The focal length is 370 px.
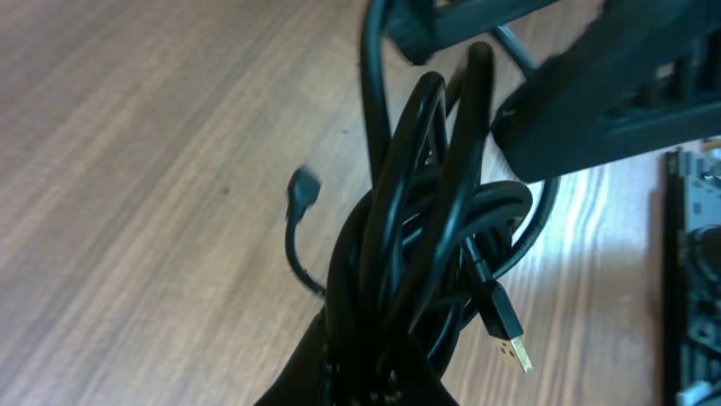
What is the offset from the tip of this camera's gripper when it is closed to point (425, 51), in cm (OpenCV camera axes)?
(2.0, -7.8, 1.1)

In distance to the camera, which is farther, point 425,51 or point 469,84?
point 425,51

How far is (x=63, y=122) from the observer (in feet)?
0.990

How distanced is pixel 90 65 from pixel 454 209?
38.1cm

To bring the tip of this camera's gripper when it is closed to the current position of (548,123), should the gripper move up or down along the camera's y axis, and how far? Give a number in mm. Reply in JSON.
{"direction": "up", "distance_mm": 48}

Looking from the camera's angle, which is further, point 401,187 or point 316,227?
point 316,227

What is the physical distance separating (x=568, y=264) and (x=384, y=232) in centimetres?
36.4

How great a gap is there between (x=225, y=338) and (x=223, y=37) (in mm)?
289

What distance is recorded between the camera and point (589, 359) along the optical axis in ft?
1.127

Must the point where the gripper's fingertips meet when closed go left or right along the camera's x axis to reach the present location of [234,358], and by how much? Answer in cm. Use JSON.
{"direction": "left", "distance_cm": 9.4}

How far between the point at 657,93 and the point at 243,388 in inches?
11.45

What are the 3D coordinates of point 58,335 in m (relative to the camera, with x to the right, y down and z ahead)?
(-0.211, 0.091, 0.251)

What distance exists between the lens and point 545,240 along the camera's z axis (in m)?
0.378

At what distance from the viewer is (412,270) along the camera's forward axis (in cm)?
8.1

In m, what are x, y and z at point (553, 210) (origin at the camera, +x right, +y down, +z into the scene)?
(0.209, 0.007, 0.395)

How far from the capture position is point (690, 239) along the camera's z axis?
0.395 meters

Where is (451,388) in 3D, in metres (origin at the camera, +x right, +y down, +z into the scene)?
(0.075, 0.153, 0.302)

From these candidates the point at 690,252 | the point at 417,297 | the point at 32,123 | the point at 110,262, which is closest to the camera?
the point at 417,297

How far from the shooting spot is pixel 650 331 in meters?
0.372

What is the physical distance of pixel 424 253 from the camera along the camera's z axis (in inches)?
3.11

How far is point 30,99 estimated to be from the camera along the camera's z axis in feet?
0.989

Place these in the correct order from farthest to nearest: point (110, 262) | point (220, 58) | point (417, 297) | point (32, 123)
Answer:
1. point (220, 58)
2. point (32, 123)
3. point (110, 262)
4. point (417, 297)

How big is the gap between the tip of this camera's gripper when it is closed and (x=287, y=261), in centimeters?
22.0

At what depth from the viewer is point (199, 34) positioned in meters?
0.364

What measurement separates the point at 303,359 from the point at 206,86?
339mm

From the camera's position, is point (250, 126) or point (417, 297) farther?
point (250, 126)

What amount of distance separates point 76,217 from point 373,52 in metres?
0.296
